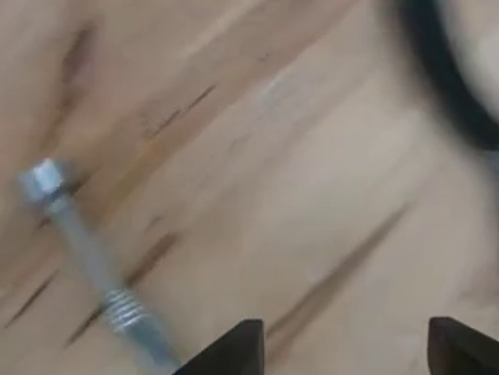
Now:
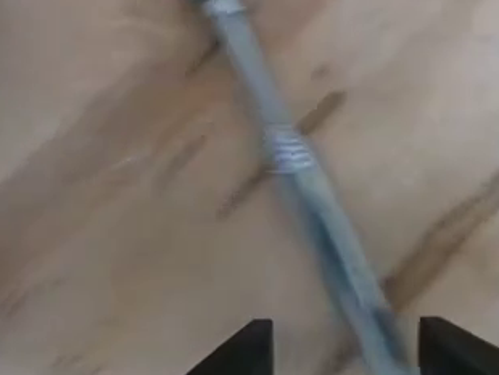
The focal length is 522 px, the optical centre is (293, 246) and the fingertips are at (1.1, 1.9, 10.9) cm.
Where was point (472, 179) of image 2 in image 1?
[290, 295]
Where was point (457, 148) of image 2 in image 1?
[275, 273]
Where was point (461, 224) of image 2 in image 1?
[281, 334]
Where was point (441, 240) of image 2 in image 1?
[267, 347]
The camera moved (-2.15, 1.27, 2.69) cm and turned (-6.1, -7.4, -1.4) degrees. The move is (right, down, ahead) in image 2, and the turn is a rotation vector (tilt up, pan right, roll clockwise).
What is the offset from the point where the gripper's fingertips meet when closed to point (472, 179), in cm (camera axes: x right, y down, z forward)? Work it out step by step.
Match in image 1: (290, 295)
Lens distortion: small
With the camera's turn undone = (290, 295) rotated by (6.1, 7.4, 1.4) degrees = (357, 240)
Shift in x = 357 - 472 = -115 px
Pixels from centre = 357 - 293 = 64 px
Depth = (focal length · move right - pixels from centre · move ahead) / shift = (522 · (-2.15) - 64 · 2.69) / (-115) = (-1122.3 - 172.16) / (-115) = -1294.46 / (-115) = 11.3 cm
Right of the camera = (x - centre x) · depth / focal length = (472 - 293) · 11.3 / 522 = 3.9 cm
Down from the camera = (y - centre y) · depth / focal length = (179 - 246) · 11.3 / 522 = -1.5 cm
Offset = (right, down, depth) - fingertips = (3.9, -1.5, 11.3) - (1.1, 1.9, 10.9) = (2.8, -3.4, 0.4) cm
Would the fingertips close on that exact spot? no
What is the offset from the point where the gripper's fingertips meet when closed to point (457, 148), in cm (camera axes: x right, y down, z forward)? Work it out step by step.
Match in image 1: (275, 273)
Lens distortion: small
With the camera's turn undone = (275, 273) rotated by (6.1, 7.4, 1.4) degrees = (343, 218)
Shift in x = 343 - 457 = -114 px
Pixels from centre = 343 - 293 = 50 px
Depth = (focal length · move right - pixels from centre · move ahead) / shift = (522 · (-2.15) - 50 · 2.69) / (-114) = (-1122.3 - 134.5) / (-114) = -1256.8 / (-114) = 11.0 cm
Right of the camera = (x - centre x) · depth / focal length = (457 - 293) · 11.0 / 522 = 3.5 cm
Down from the camera = (y - centre y) · depth / focal length = (148 - 246) · 11.0 / 522 = -2.1 cm
Offset = (right, down, depth) - fingertips = (3.5, -2.1, 11.0) - (1.1, 1.9, 10.9) = (2.4, -4.0, 0.1) cm
Would the fingertips close on that exact spot? no
